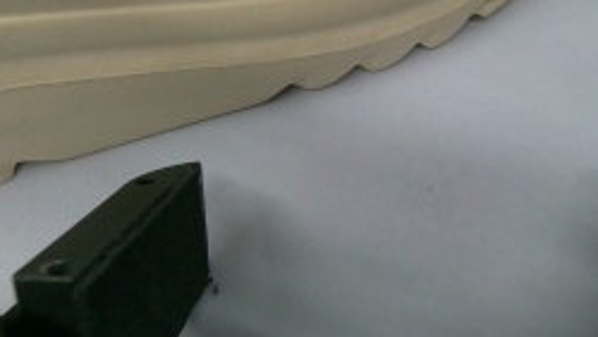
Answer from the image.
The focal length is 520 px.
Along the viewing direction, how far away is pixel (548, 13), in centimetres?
12.7 cm
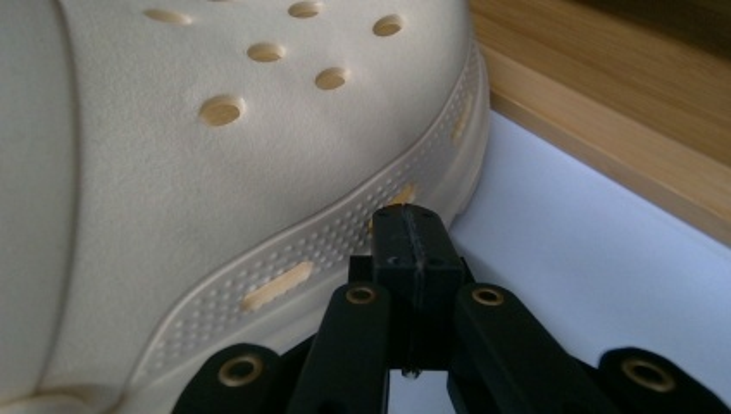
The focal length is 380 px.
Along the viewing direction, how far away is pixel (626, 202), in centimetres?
13.0 cm
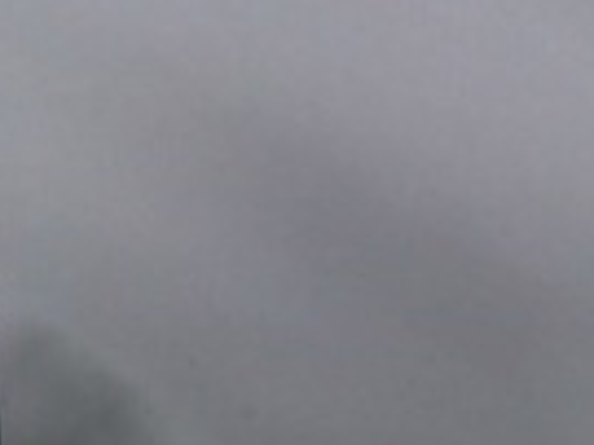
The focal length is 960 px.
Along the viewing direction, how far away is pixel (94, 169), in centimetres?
14.1 cm
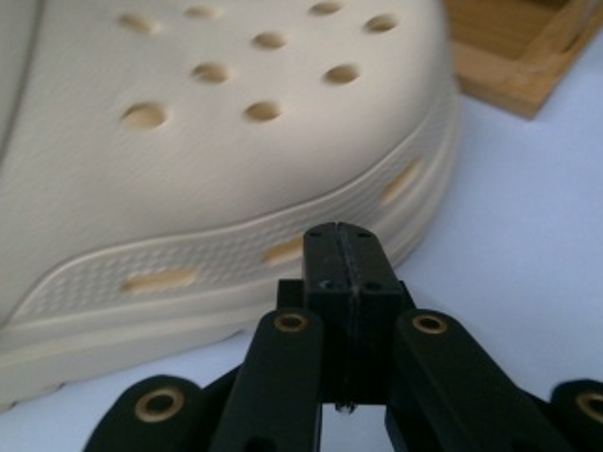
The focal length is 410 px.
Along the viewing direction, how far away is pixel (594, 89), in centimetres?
17.9 cm
